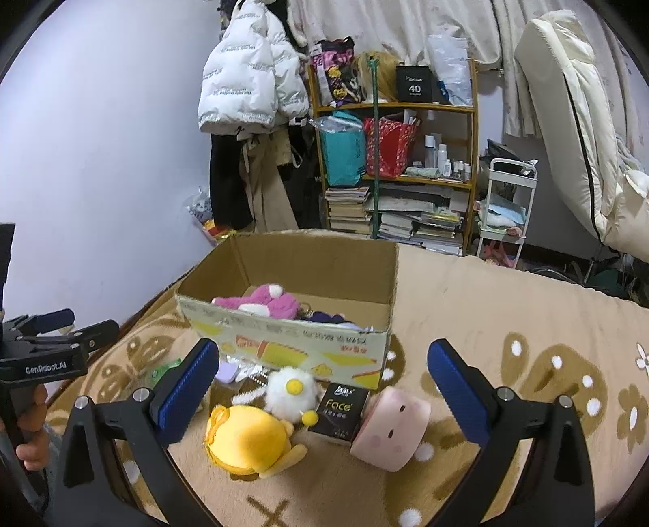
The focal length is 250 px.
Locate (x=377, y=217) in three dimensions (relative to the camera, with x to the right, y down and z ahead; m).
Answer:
(0.224, -0.216, 1.011)

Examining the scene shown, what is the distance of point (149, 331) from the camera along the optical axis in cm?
37.2

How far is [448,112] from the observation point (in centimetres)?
92.6

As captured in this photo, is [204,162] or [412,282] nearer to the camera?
[412,282]

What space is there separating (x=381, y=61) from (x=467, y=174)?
60.3 centimetres

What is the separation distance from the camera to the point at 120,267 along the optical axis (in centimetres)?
88.1

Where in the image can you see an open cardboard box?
[292,341]

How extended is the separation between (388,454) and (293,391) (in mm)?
104

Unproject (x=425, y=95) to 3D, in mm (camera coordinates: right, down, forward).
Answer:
(403, -688, 753)

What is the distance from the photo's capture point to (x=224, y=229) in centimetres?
114.6

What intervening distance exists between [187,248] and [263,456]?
1.25m

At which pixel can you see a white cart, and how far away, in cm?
[507,211], 77.7 cm

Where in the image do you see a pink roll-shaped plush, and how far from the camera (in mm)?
(392, 426), 178 mm

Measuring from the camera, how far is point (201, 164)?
3.689 feet

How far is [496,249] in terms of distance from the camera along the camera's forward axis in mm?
1043

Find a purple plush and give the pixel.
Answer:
(325, 317)

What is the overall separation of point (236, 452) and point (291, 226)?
111.8 centimetres

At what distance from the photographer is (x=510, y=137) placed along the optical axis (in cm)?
83.6

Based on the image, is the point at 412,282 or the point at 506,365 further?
the point at 412,282

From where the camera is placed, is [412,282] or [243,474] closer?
[243,474]

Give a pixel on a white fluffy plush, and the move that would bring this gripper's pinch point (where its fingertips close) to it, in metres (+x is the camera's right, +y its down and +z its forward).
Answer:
(290, 389), offset (-0.031, 0.075, 0.082)

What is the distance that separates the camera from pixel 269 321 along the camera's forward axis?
0.728 feet

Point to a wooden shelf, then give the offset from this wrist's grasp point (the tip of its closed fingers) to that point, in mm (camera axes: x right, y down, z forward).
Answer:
[420,180], offset (408, -408, 819)
